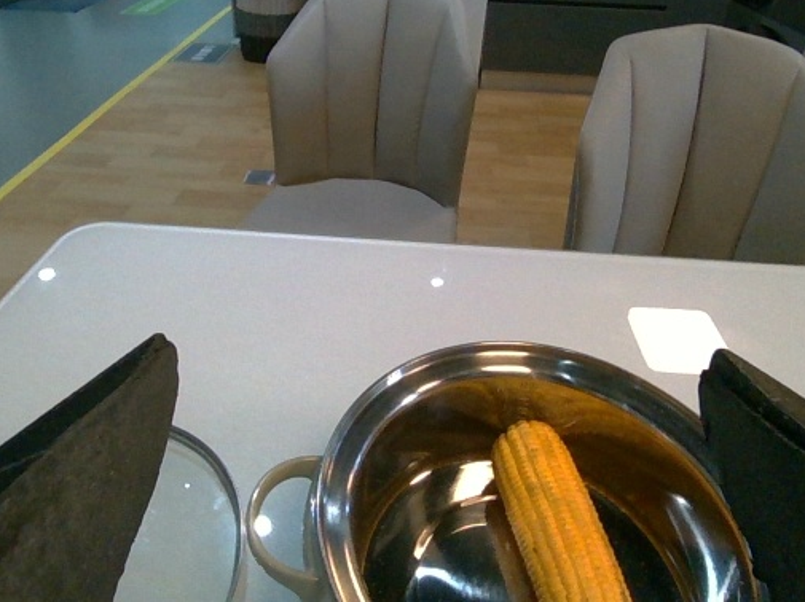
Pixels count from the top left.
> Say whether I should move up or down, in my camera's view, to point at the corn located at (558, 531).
down
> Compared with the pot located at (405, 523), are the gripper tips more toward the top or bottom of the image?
top
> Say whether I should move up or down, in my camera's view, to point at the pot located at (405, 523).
down
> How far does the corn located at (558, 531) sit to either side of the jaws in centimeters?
right: 9.6
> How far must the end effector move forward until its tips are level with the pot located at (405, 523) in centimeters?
18.1
